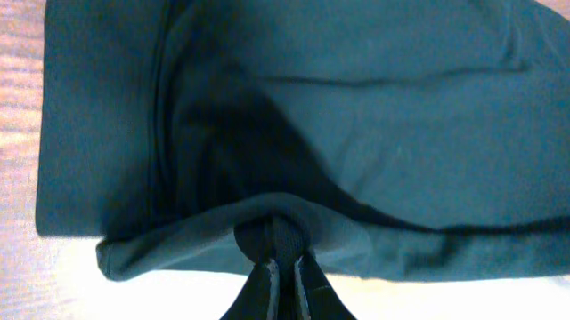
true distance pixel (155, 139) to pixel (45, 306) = 127 mm
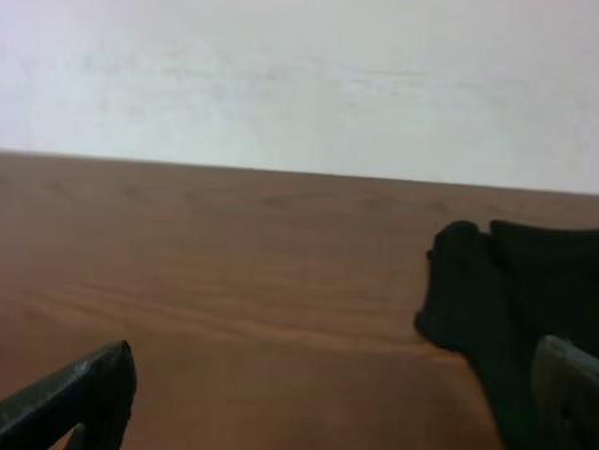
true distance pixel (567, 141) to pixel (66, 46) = 715 mm
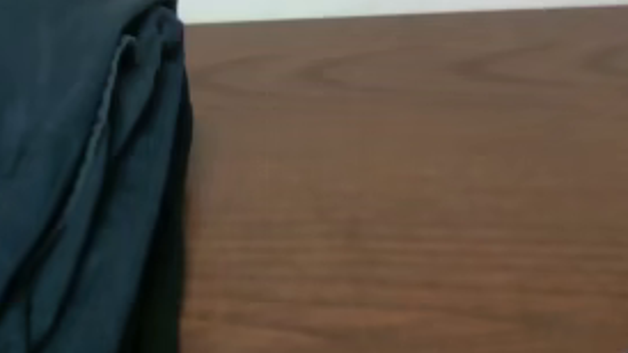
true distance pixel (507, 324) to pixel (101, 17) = 221 mm
